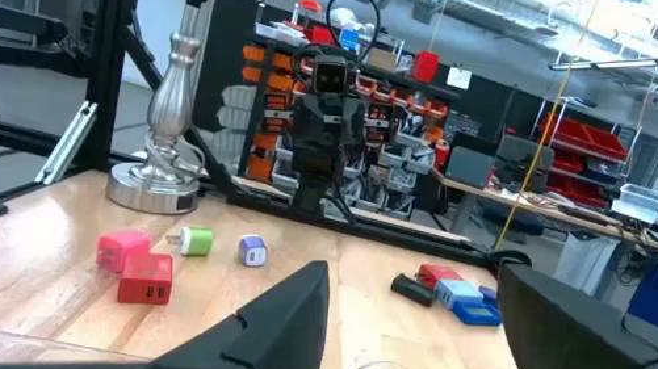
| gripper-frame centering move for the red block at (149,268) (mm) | left 220, then down 141 |
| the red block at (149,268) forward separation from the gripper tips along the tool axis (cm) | 25.4 |
